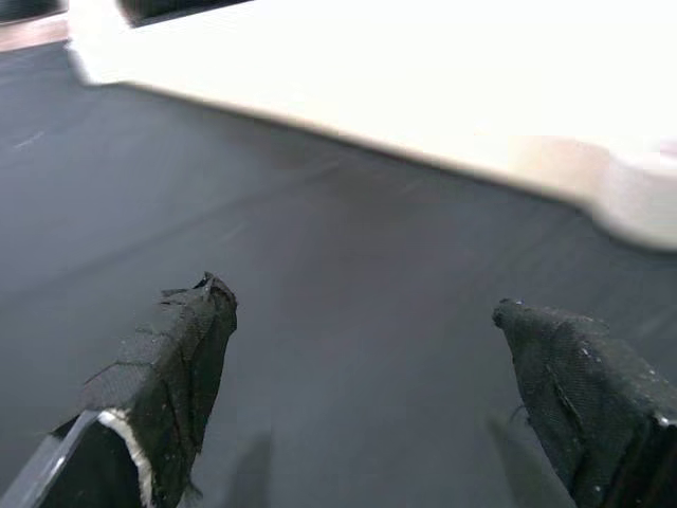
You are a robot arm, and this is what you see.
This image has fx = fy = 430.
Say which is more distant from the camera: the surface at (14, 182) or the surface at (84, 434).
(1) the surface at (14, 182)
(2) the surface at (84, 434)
(1) the surface at (14, 182)
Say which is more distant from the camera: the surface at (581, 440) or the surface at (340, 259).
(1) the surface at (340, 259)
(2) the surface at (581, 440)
(1) the surface at (340, 259)
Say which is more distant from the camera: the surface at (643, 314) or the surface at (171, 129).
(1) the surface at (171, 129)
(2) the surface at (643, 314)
(1) the surface at (171, 129)
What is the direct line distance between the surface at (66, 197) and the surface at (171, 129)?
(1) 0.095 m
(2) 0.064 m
(1) 0.095 m
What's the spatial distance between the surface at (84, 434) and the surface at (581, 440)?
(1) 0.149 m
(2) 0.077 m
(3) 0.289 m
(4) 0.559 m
(2) 0.077 m
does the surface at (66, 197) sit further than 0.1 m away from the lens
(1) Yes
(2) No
(1) Yes
